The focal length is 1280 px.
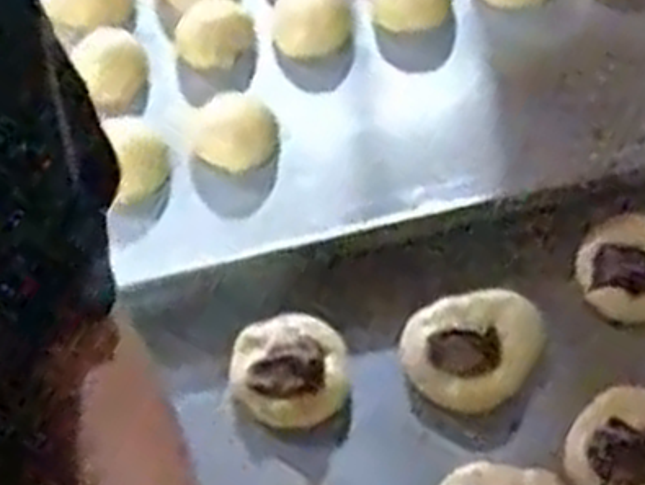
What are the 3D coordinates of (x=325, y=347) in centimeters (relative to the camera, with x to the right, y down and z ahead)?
(0.2, 5.8, 71.3)

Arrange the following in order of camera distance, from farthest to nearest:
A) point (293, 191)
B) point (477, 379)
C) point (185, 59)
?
point (185, 59) → point (293, 191) → point (477, 379)

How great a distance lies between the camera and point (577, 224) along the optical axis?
76.8cm

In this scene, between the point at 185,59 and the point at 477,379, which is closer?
the point at 477,379

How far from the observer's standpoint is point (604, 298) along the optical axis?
0.729m

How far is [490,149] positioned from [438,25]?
0.389 feet

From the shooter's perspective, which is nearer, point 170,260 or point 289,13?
point 170,260

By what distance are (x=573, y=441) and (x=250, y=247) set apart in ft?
0.724

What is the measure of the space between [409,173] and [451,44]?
0.393 ft

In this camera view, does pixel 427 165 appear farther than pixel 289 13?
No

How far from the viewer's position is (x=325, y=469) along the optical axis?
692 millimetres

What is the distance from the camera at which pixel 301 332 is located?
715mm

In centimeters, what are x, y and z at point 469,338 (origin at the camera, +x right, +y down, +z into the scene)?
(8.2, 5.4, 71.5)

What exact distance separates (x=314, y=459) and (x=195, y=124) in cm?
25.2

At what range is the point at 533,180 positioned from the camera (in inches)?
30.79

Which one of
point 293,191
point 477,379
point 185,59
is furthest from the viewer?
point 185,59

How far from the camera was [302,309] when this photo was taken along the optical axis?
29.26 inches

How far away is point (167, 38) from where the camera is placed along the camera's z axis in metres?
0.890

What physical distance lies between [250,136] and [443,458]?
0.250 meters

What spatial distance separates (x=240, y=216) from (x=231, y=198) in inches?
0.61

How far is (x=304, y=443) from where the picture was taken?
2.304ft

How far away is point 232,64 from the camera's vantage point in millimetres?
853

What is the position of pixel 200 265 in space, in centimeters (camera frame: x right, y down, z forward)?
(-7.3, 1.4, 76.4)
